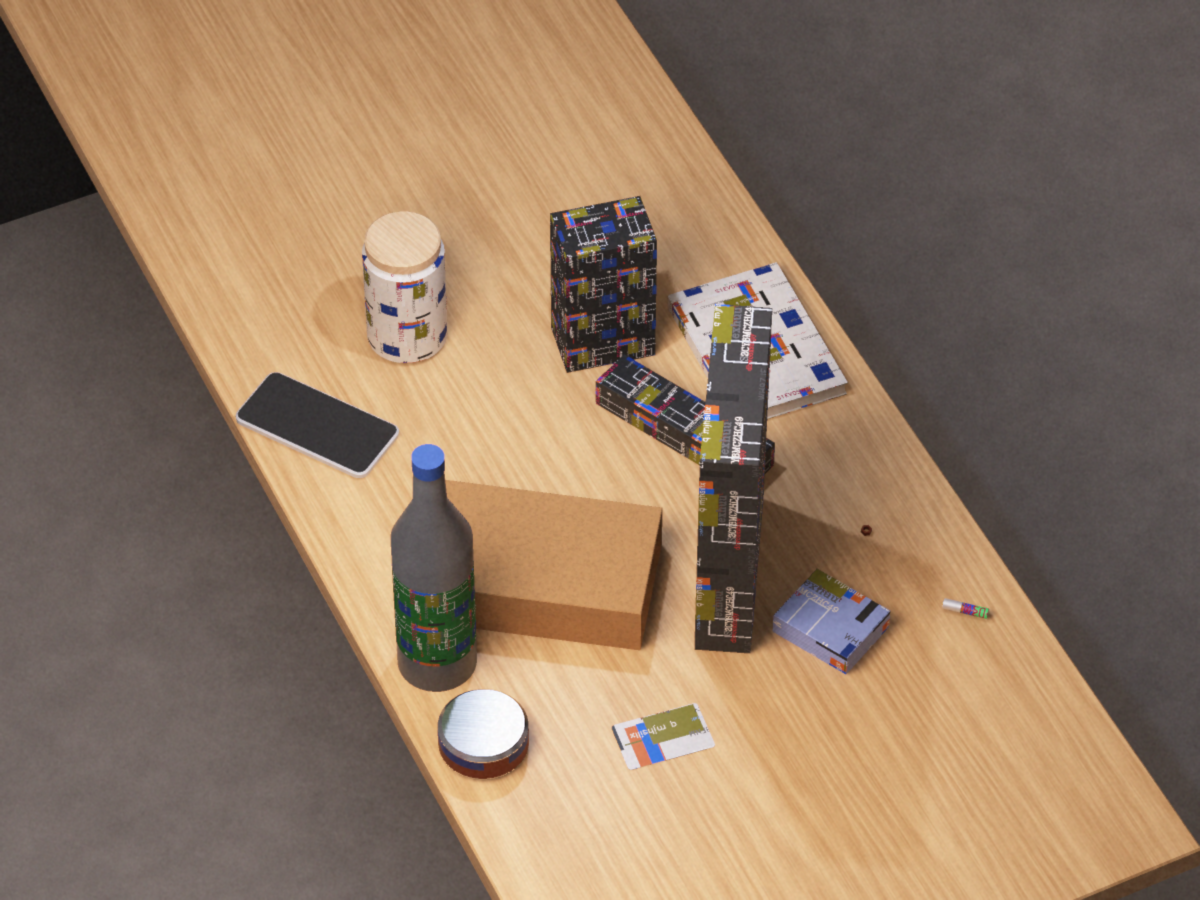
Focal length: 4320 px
Compared with the spot at x=201, y=697, is the bottle at x=433, y=582 closer to the camera? True or false?
true
what is distance of the box at x=561, y=563 to the camera
It's roughly 4.11 metres from the lens.
whats closer to the camera the spot at x=354, y=673 or the spot at x=815, y=375
It's the spot at x=815, y=375.
What's the camera's distance to the spot at x=169, y=891?
Somewhere near 4.82 metres.
